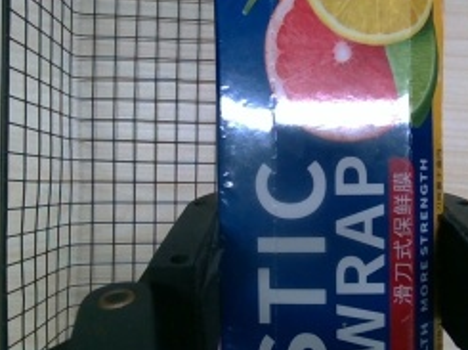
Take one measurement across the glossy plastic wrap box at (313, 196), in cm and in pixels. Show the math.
Real size ≈ 4.0 cm
Endpoints: (218, 196), (442, 196)
Size in pixels = 442 − 218 = 224 px
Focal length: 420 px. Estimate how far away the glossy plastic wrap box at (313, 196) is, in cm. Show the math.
Depth = focal length × real size / size in pixels = 420 × 4.0 / 224 = 7.5 cm
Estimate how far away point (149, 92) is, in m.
0.261
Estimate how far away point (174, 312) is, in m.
0.069
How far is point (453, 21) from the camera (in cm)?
28.6
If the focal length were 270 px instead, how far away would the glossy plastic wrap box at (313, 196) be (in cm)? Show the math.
Depth = focal length × real size / size in pixels = 270 × 4.0 / 224 = 4.8 cm
